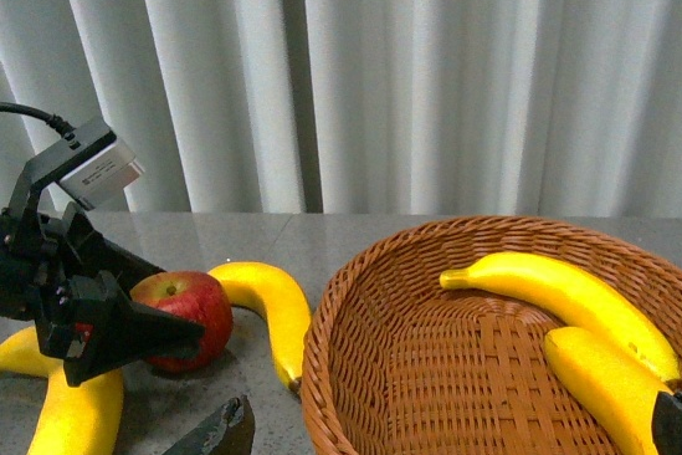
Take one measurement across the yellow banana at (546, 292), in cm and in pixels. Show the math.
Real size ≈ 15.8 cm
Opposite edges: (476, 262), (670, 345)
Apparent size = √((670 - 476)² + (345 - 262)²) = 211 px
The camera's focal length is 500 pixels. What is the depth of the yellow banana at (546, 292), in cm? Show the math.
Distance from the camera = focal length · real size / apparent size = 500 · 15.8 / 211 = 37.4 cm
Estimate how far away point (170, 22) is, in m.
0.533
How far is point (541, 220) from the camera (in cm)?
42.9
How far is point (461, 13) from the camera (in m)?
0.549
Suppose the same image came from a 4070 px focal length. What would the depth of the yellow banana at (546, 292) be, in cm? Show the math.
Distance from the camera = focal length · real size / apparent size = 4070 · 15.8 / 211 = 304.8 cm
